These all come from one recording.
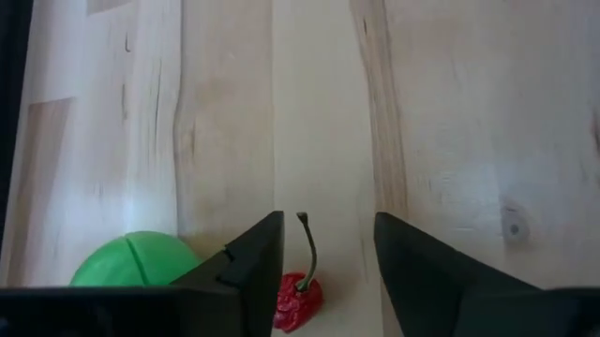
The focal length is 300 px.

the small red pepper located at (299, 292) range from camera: 4.8 inches
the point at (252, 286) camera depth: 2.5 inches
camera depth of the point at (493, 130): 4.6 inches
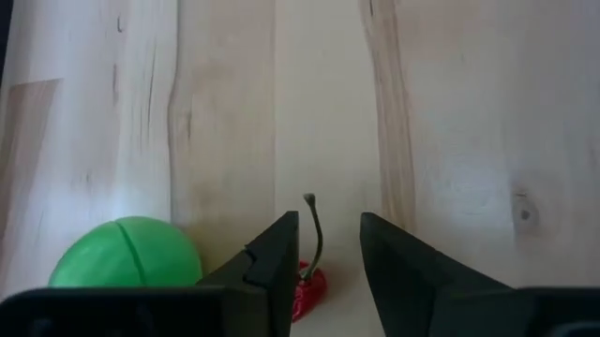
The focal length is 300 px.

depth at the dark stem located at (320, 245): 4.9 inches
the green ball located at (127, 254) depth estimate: 4.0 inches
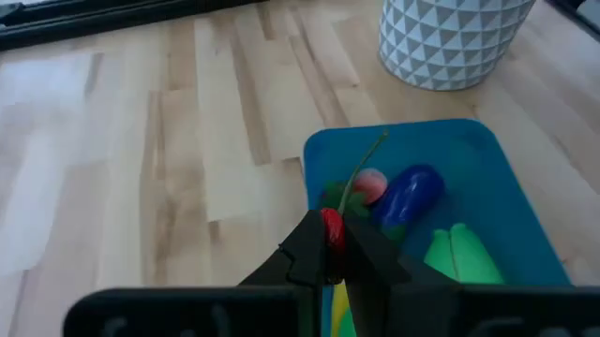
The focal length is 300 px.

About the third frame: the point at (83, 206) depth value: 10.5 inches
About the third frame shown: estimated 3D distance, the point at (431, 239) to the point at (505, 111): 6.5 inches
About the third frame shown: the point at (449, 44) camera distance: 10.5 inches
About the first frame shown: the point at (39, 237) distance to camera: 7.3 inches
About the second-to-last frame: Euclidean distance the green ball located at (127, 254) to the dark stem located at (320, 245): 2.8 inches
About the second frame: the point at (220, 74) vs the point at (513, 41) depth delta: 1.4 inches
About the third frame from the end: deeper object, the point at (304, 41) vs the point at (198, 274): the point at (304, 41)
